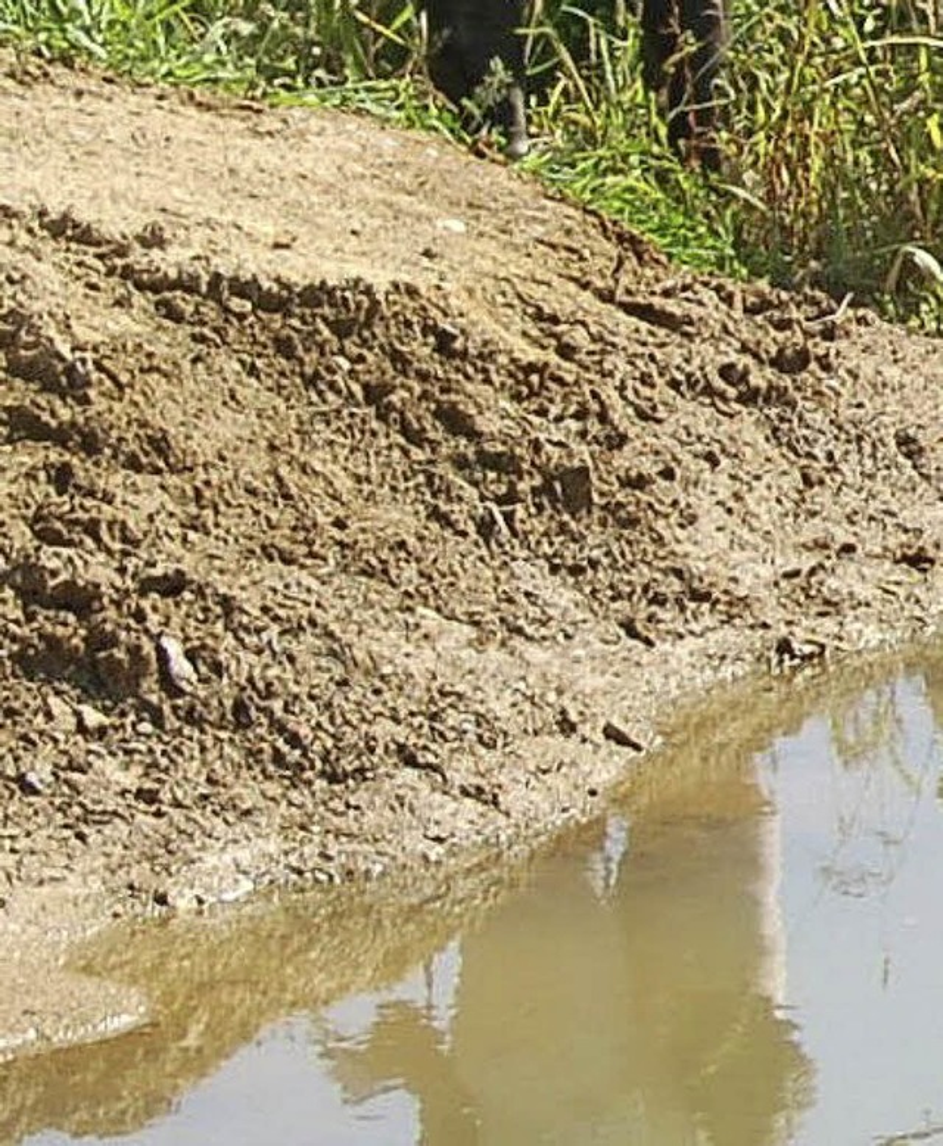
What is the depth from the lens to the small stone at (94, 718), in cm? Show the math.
Edge pixels: (76, 720), (109, 720)
Real size parallel to the image plane ≈ 5.4 cm
Size in pixels = 109 - 76 = 33 px
Focal length ≈ 5690 px
Distance = focal length * real size / size in pixels = 5690 * 5.4 / 33 = 931.1 cm
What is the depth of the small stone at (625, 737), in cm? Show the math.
Edge pixels: (602, 726), (643, 751)
Real size parallel to the image plane ≈ 8.5 cm
Size in pixels = sqrt((643 - 602)^2 + (751 - 726)^2) = 48 px
Distance = focal length * real size / size in pixels = 5690 * 8.5 / 48 = 1007.6 cm
